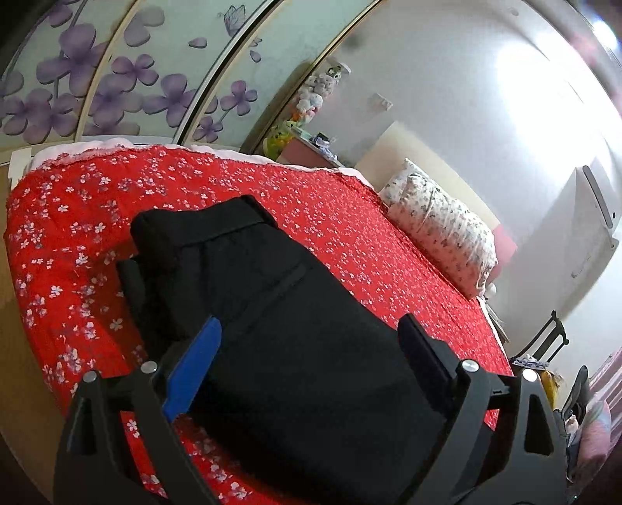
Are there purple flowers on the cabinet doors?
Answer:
Yes, there are.
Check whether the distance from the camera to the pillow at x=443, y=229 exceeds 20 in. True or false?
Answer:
true
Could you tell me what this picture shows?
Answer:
A robot's gripper reaches toward a folded black garment lying on a bed with a red floral cover, in a bedroom with pale walls and flower-decorated cabinet doors.
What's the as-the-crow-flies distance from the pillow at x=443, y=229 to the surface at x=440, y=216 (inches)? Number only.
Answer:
2.9
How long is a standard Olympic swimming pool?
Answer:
A standard Olympic swimming pool is 50 metres long.
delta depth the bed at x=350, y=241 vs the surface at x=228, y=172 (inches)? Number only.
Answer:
7.0
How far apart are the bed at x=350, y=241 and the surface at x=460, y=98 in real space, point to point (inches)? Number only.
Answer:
76.4
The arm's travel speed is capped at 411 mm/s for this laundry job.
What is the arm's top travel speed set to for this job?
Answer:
The arm's travel speed is capped at 411 mm/s.
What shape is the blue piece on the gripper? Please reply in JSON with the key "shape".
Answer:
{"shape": "elongated strip"}
